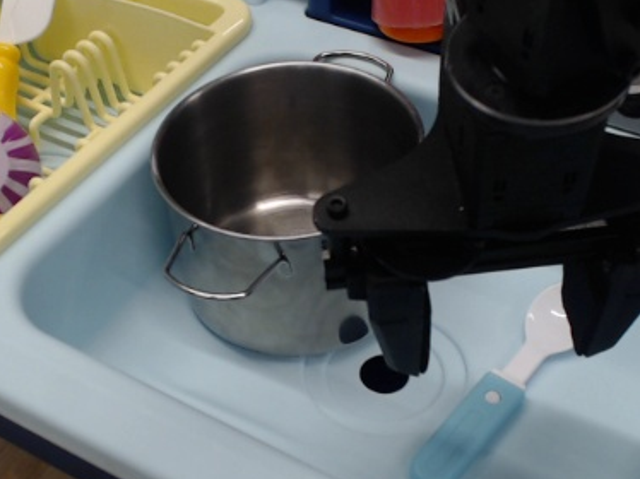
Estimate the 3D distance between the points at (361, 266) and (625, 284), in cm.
6.9
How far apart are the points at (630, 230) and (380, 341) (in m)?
0.07
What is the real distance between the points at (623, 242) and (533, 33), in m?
0.09
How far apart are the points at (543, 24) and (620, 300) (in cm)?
10.5
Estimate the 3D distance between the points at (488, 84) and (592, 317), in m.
0.10
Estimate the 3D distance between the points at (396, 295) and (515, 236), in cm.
3.4
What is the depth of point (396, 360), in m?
0.29
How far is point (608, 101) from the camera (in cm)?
21.1
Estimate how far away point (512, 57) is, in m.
0.21
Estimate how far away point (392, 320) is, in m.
0.27
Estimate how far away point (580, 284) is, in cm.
30.3
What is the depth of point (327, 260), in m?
0.27
